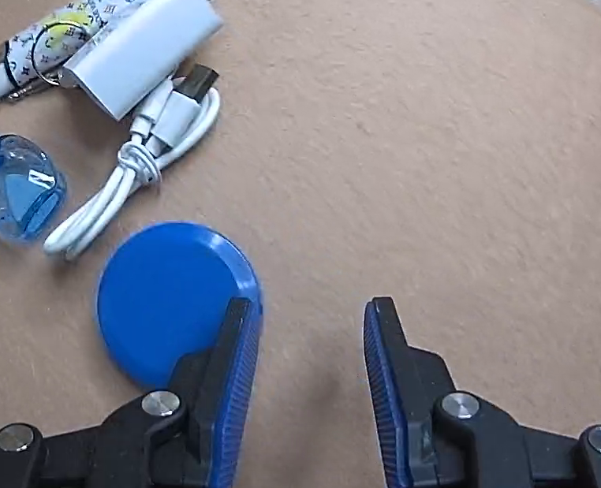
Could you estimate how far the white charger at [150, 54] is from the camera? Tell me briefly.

Around 134 mm.

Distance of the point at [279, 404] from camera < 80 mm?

no

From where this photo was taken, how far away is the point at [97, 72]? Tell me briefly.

About 127 mm.

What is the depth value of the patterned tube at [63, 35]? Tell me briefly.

It's 154 mm away.

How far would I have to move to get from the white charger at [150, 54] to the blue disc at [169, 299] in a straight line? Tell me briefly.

About 72 mm, straight-line.

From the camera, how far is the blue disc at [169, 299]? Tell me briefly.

Roughly 131 mm from the viewpoint.

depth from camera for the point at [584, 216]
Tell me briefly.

Looks like 154 mm.

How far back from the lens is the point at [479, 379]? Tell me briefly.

About 145 mm.

